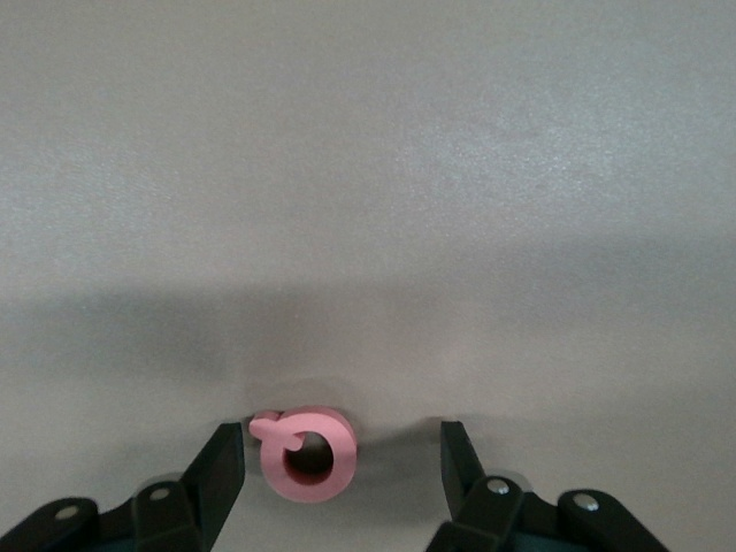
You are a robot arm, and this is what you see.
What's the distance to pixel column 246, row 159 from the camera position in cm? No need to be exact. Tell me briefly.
Somewhere near 15 centimeters.

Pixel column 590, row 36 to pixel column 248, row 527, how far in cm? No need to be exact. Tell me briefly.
About 21 centimeters apart.

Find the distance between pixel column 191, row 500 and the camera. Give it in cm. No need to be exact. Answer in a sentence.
The camera is 11 centimeters from pixel column 191, row 500.

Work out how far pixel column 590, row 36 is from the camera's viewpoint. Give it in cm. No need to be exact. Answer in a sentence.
Pixel column 590, row 36 sits about 15 centimeters away.

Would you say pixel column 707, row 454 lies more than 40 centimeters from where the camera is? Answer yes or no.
no

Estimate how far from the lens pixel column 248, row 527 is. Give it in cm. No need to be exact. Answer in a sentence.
It's 16 centimeters away.

